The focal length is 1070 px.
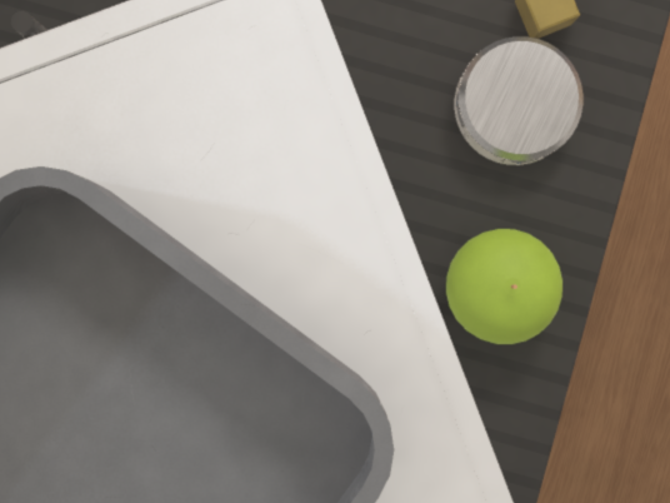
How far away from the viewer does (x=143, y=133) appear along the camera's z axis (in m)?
0.471

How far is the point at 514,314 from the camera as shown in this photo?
68.4cm

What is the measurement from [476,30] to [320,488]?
1.333 feet

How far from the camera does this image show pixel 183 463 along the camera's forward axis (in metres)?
0.464

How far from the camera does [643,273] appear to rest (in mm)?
1607

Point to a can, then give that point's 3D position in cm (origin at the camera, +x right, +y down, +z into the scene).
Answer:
(518, 100), at (12.4, -10.2, 72.1)

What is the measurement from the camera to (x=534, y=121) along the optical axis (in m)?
0.720

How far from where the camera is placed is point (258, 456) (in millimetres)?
464

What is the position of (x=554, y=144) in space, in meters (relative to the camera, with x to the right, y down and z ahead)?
(0.148, -0.072, 0.720)

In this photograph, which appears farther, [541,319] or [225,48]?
[541,319]

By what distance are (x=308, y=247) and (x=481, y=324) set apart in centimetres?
25.3

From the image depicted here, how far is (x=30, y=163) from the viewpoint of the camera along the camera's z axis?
0.471 m

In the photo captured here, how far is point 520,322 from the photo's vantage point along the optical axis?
2.252ft

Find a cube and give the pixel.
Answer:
(546, 6)

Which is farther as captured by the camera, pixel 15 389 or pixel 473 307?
pixel 473 307

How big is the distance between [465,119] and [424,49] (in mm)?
69

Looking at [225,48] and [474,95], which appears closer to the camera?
[225,48]

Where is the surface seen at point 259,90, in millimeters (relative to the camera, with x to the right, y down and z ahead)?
(-33, -71, 472)

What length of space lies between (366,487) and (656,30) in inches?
18.41
